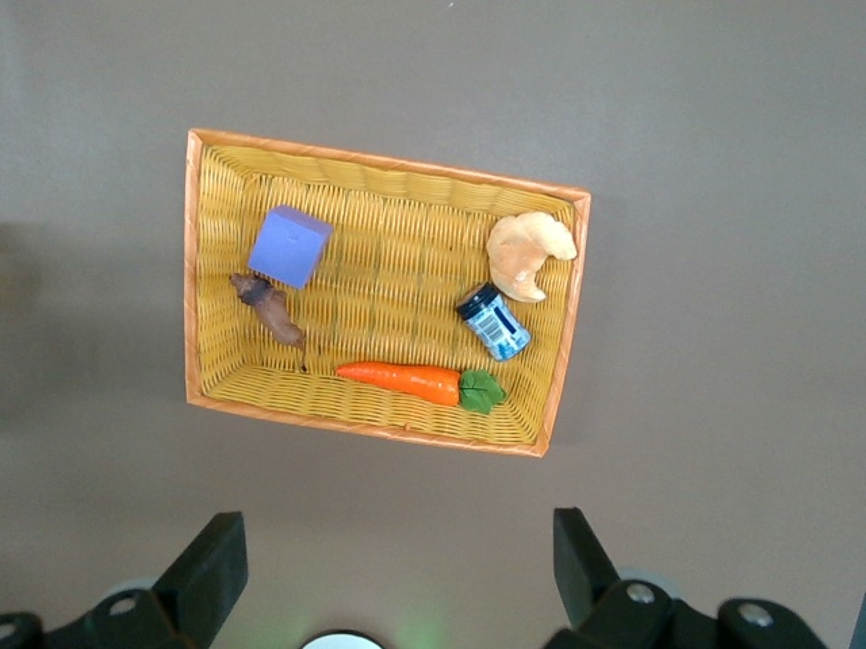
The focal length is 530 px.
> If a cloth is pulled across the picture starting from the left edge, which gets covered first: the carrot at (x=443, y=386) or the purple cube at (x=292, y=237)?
The purple cube.
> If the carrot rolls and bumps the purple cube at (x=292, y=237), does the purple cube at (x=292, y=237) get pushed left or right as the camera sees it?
Left.
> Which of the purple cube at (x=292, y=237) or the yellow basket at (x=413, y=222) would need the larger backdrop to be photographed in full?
The yellow basket.
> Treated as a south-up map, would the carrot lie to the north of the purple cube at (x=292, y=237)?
Yes.
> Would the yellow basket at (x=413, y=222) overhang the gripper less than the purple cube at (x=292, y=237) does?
No.
